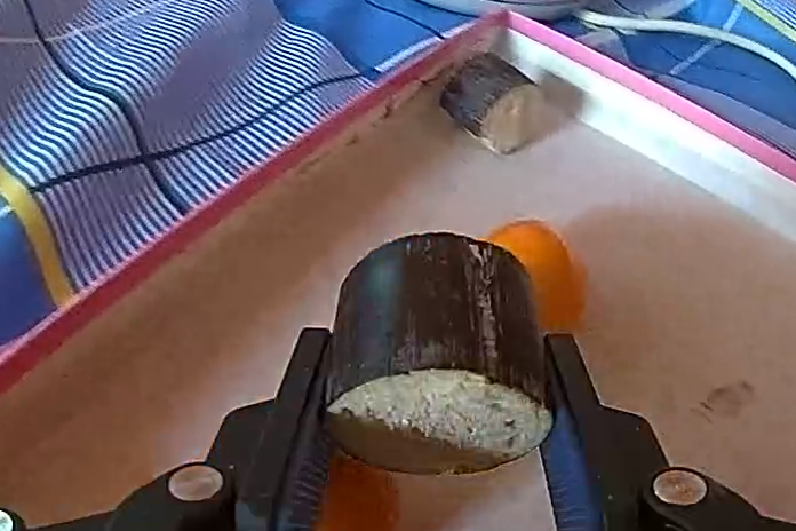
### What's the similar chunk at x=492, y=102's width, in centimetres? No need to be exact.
I'd estimate 4 centimetres.

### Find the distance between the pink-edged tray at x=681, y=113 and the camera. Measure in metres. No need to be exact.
Depth: 0.28 metres.

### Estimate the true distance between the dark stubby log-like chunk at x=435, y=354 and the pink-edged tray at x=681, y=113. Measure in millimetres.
I get 217 millimetres.

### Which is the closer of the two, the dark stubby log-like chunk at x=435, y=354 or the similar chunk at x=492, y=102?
The dark stubby log-like chunk is the nearer one.

